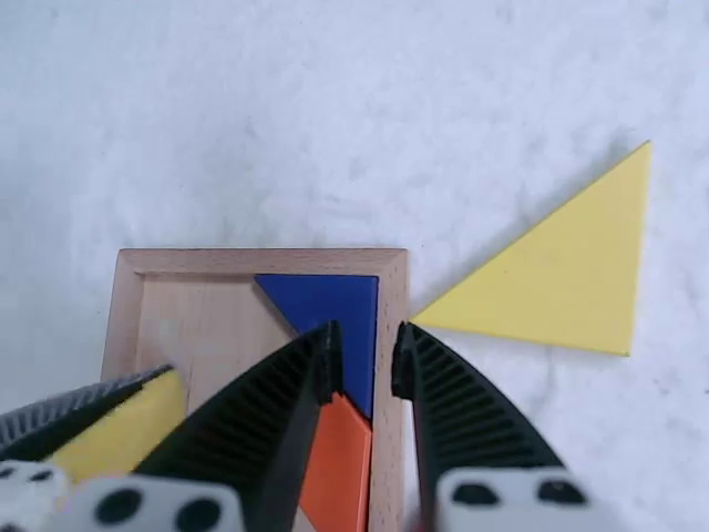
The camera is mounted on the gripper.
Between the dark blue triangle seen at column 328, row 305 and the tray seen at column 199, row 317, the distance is 6 cm.
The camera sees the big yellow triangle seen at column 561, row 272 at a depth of 16 cm.
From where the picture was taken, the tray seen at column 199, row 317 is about 20 cm away.
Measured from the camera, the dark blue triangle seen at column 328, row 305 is 18 cm away.
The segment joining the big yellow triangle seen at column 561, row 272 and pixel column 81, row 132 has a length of 22 cm.
